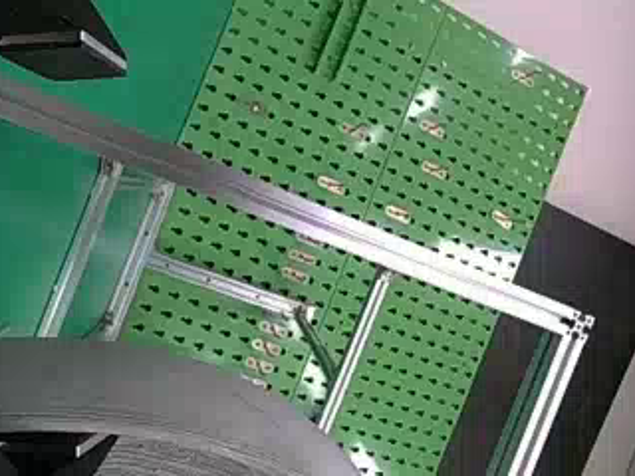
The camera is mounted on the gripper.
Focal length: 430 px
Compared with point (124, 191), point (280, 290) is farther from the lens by 278 mm.
